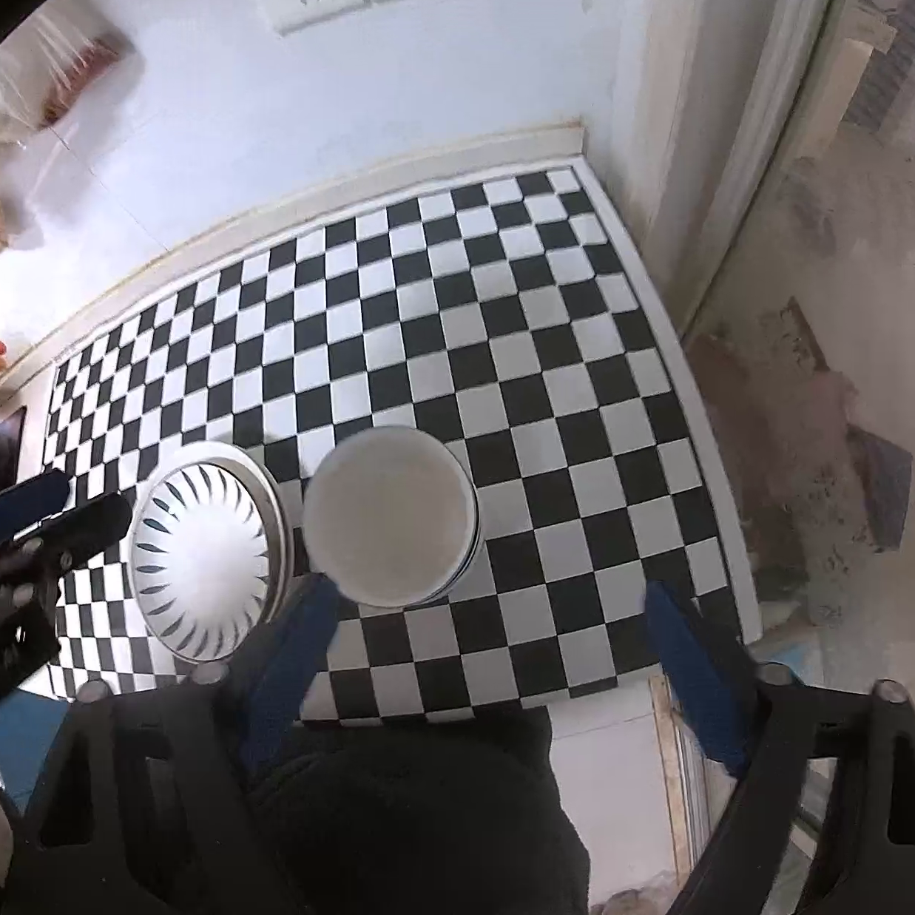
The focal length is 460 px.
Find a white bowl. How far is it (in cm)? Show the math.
Position in the image: (392, 517)
Endpoints: (391, 426), (391, 608)
Apparent size = 608 - 426 = 182 px
Physical size ≈ 10.5 cm
Depth = focal length · physical size / apparent size = 460 · 10.5 / 182 = 26.5 cm
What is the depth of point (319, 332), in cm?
40.2
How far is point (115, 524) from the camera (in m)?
0.117
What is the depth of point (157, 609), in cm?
31.4
